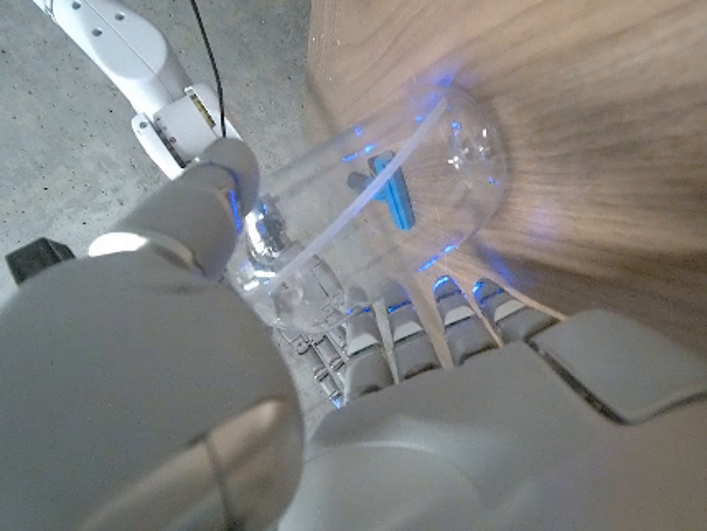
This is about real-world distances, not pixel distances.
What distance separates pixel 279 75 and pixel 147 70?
21.07 inches

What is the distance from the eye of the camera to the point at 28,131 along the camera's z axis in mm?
831

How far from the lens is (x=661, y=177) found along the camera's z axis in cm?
8.1

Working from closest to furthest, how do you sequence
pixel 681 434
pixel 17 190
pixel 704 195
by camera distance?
pixel 681 434 → pixel 704 195 → pixel 17 190

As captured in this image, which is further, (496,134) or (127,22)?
(127,22)

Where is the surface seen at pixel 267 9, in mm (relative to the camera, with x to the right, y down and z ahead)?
(-176, -510, 867)

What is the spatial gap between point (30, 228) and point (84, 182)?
13.3cm

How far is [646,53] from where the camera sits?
72 mm

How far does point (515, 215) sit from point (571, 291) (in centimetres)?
3.9

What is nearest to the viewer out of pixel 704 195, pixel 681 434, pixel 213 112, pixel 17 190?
pixel 681 434

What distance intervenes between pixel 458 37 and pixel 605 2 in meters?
0.066

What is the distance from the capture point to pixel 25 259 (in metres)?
0.157

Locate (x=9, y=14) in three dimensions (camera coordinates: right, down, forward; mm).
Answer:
(-609, -415, 799)

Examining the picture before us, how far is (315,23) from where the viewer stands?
31.7 centimetres

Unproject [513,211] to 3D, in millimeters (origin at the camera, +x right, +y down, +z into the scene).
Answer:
(72, -22, 158)

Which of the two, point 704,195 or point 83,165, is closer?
point 704,195

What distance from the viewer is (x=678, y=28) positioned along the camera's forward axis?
0.064 meters

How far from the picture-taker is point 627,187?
0.303ft

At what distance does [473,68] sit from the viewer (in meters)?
0.135

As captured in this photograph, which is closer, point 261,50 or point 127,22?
point 127,22

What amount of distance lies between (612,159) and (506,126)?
4.6 centimetres

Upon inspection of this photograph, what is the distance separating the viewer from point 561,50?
0.307ft

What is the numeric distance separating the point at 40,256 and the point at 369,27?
0.590 ft
